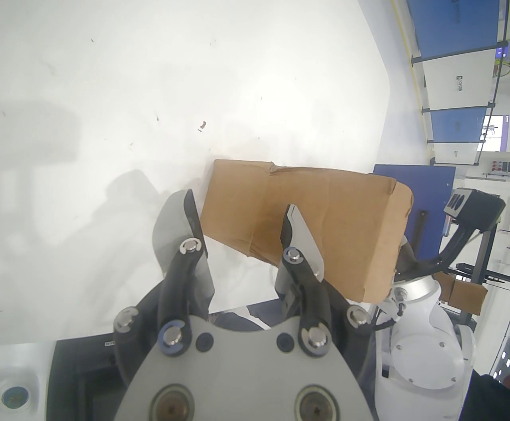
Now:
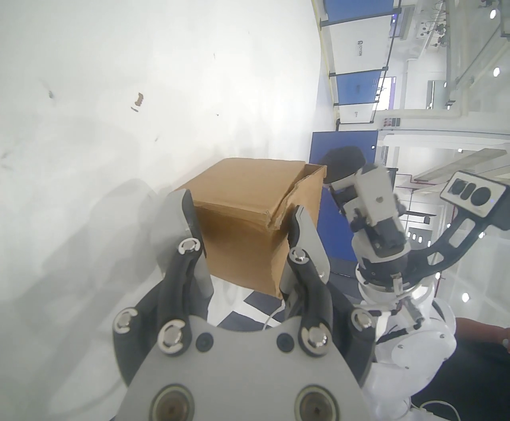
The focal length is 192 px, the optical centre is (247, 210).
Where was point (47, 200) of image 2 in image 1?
[144, 172]
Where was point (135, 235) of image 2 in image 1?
hidden
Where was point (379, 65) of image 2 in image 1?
[483, 101]
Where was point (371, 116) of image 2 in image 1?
[475, 157]
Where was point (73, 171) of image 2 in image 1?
[160, 159]
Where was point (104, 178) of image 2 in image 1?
[175, 167]
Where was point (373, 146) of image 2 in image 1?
[448, 184]
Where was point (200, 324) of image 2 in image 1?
on the gripper
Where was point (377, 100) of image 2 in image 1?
[482, 140]
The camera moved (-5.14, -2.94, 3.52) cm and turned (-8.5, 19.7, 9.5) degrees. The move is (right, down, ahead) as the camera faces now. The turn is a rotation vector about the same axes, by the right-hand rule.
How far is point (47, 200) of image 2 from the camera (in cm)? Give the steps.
Match in image 1: (144, 172)
Lens distortion: too large to triangulate
Depth ≈ 7.9 cm
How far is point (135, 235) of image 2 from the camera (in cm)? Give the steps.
Match in image 1: hidden, so can't triangulate
Depth ≈ 11.9 cm
